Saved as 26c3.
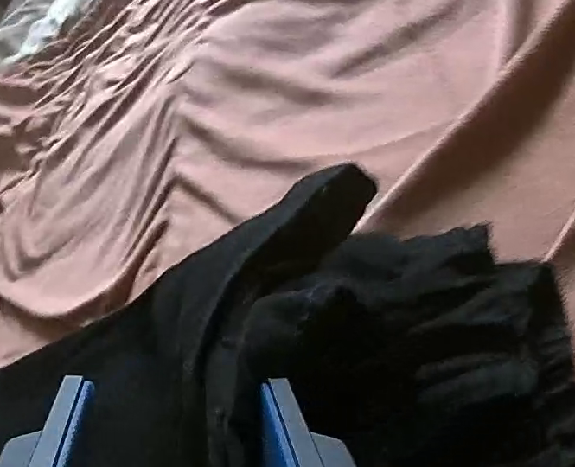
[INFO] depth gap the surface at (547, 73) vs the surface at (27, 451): 164 mm
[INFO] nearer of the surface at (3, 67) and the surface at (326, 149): The surface at (326, 149)
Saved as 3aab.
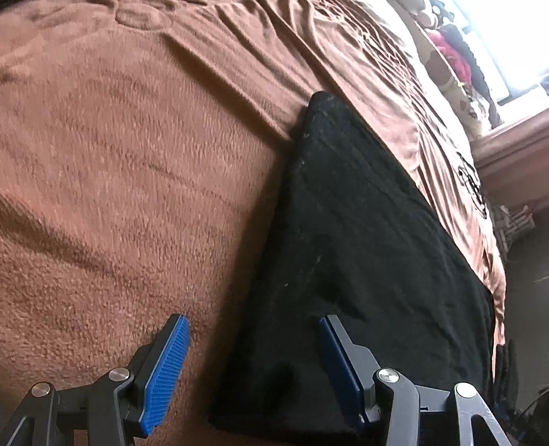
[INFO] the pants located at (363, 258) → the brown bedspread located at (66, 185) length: 194 mm
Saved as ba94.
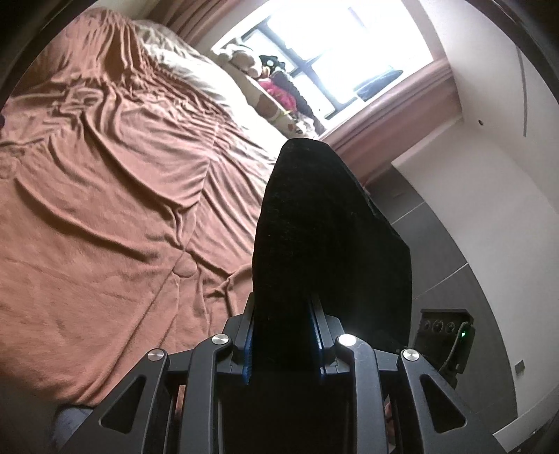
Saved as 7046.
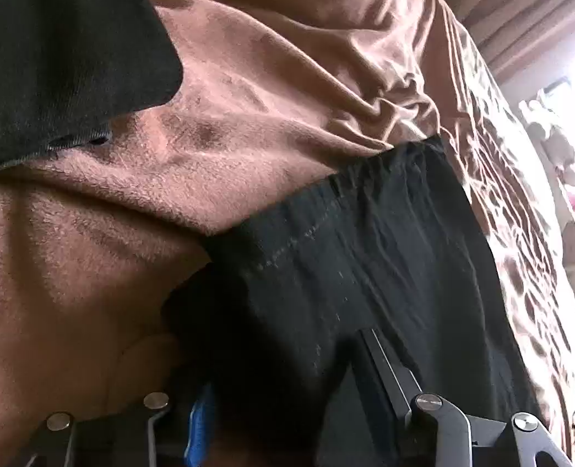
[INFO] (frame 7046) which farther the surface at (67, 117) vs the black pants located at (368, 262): The black pants located at (368, 262)
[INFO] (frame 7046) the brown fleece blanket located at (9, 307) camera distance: 69 mm
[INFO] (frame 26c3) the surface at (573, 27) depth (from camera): 251 mm
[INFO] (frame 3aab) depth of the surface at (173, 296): 123 mm
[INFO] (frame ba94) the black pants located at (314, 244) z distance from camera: 123 mm
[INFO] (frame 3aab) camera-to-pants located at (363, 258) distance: 200 mm
